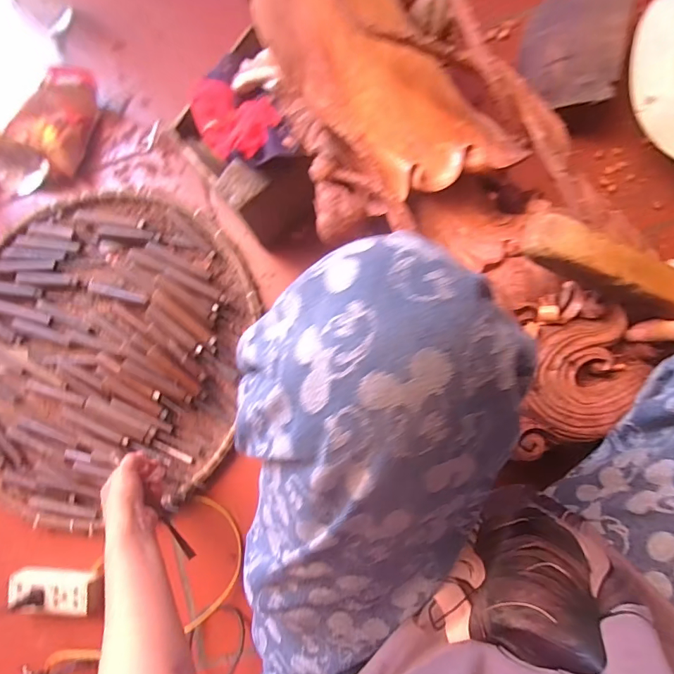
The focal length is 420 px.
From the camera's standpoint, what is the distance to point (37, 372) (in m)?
0.675

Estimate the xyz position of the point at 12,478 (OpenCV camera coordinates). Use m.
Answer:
(-0.510, 0.227, 0.651)

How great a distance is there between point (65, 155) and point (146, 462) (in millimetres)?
526

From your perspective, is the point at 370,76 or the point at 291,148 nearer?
the point at 370,76

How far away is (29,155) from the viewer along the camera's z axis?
73.1cm

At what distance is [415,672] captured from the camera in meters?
0.211

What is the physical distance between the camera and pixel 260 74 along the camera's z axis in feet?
1.804

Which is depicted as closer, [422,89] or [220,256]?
[422,89]

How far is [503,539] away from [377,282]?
0.236 m

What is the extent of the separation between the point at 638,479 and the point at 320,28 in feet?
1.531

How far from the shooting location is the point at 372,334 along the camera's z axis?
17.5cm

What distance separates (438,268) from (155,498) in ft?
1.615

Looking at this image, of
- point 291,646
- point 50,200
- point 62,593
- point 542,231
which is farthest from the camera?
point 50,200

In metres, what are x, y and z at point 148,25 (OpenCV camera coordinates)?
(-0.330, -0.542, 0.803)

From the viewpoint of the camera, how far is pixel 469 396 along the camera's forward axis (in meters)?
0.184

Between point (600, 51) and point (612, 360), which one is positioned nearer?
point (612, 360)

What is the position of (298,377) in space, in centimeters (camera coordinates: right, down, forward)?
(-1.8, 2.0, 19.0)

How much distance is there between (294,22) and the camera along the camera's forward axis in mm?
431

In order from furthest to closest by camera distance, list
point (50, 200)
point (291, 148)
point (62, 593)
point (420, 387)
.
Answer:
point (50, 200) > point (62, 593) > point (291, 148) > point (420, 387)

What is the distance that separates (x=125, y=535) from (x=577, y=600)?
1.348 feet

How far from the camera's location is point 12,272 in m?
0.706

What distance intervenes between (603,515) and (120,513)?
0.463 m

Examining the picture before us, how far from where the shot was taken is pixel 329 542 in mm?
208
